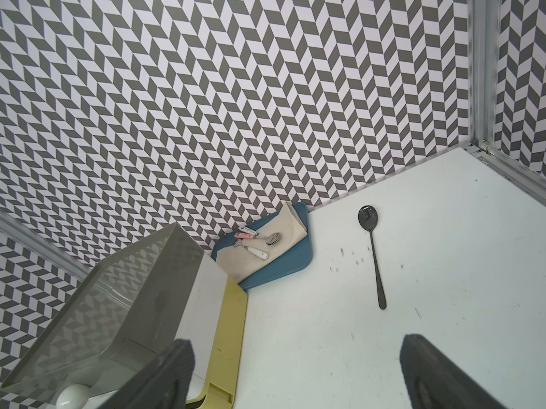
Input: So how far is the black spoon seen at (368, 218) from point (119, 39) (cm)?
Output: 56.8
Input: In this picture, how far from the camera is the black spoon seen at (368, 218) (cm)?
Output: 45.8
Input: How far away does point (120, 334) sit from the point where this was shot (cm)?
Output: 25.3
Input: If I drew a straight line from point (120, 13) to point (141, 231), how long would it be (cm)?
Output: 48.3
